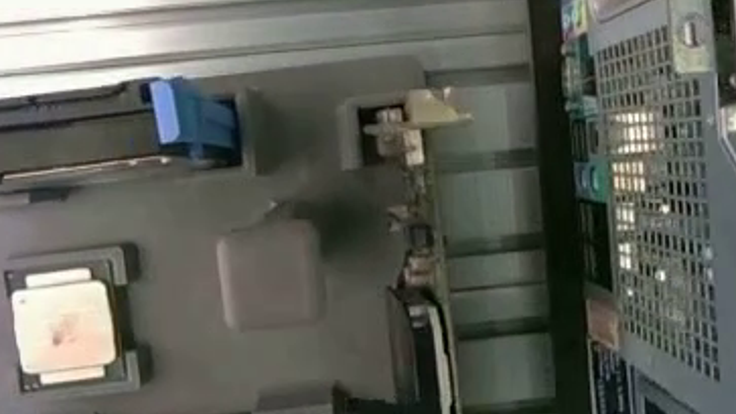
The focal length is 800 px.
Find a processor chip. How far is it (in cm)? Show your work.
Position in the image: (65, 337)
Edges: (59, 285), (71, 380)
Apparent span = sqrt((71 - 59)^2 + (380 - 285)^2) = 96 px
Physical span: about 4.3 cm
Depth = focal length * physical span / apparent span = 800 * 4.3 / 96 = 35.8 cm
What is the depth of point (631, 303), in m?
0.30
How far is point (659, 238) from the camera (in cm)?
27.4
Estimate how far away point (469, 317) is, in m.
0.38
